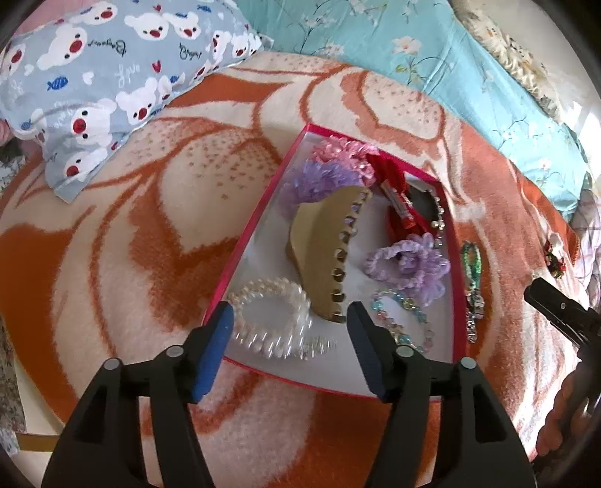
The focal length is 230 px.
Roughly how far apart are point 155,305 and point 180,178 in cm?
13.9

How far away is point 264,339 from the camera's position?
14.4 cm

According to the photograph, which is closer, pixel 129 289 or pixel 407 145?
pixel 129 289

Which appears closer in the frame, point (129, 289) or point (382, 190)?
point (129, 289)

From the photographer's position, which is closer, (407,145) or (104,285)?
(104,285)

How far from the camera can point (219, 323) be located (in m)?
0.095

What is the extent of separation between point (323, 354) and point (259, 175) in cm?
18.9

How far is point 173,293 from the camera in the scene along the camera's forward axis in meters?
0.154

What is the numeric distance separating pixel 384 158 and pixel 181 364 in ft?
0.918

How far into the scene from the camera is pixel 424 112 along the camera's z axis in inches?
15.19

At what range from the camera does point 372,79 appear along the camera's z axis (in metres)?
0.386

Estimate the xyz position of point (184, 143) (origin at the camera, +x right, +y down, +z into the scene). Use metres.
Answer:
(-0.133, -0.130, 0.253)

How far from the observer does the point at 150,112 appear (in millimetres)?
261

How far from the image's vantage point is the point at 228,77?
0.367 metres

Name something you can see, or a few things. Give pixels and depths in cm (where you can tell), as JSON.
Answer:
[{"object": "pearl bracelet", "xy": [274, 323]}, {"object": "red-rimmed box", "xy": [259, 205], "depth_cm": 18.6}, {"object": "teal floral quilt", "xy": [432, 56]}, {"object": "pastel bead bracelet", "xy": [398, 319]}, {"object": "bear-print pillow", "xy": [94, 94]}]

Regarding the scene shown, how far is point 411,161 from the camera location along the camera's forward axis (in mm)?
332

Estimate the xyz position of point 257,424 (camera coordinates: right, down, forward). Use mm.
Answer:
(-20, 115, 116)

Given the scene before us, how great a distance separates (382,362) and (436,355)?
0.489 feet
